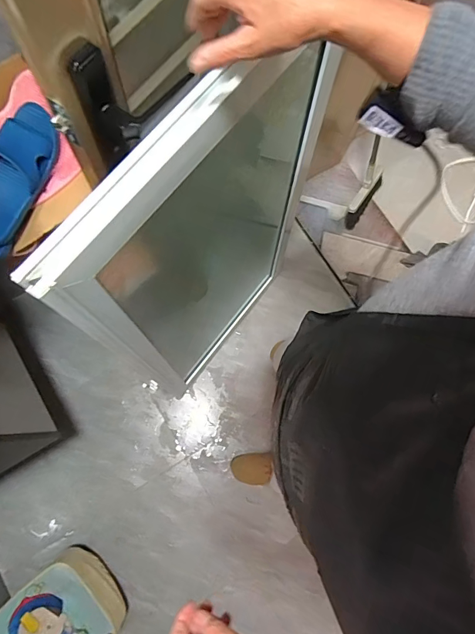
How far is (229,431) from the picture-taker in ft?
4.356

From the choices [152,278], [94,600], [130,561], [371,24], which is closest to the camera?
[371,24]

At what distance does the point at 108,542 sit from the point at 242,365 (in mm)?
735

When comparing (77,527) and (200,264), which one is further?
(200,264)

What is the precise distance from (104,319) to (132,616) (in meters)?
0.963

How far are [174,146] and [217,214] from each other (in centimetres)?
112.0

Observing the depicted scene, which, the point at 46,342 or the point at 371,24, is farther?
the point at 46,342

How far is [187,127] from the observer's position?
449 millimetres

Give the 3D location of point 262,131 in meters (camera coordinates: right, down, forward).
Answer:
(0.098, -0.739, 1.622)

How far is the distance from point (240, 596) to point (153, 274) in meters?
1.120

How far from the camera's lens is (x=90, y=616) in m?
0.979

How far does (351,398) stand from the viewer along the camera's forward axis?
231 millimetres

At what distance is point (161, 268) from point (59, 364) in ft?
1.651

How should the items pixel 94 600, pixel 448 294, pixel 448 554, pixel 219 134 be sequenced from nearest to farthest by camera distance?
pixel 448 554
pixel 448 294
pixel 219 134
pixel 94 600

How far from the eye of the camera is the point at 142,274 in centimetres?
143.8

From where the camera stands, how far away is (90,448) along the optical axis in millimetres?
1293

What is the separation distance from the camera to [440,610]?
16.7 cm

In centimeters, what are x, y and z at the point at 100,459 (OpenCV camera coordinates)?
(-46.7, 48.6, 128.6)

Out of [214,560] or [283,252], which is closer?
[214,560]

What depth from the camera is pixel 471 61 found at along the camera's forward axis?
1.112ft

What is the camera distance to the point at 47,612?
96.8 cm

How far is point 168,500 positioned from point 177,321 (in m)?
0.626

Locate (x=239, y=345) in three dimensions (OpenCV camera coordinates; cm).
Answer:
(0.5, 10.7, 142.1)
